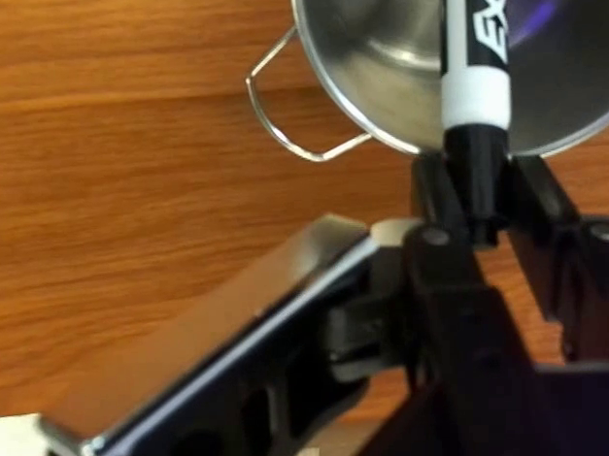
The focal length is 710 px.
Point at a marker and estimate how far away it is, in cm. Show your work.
Location: (474, 72)
Opposite edges: (442, 28), (507, 26)
Size in the image = sqrt((507 - 442)**2 + (28 - 26)**2) = 65 px
Real size ~ 1.6 cm
Depth = focal length * real size / size in the image = 710 * 1.6 / 65 = 17.5 cm
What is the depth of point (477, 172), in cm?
16.2
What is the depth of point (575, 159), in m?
0.272
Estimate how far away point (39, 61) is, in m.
0.244
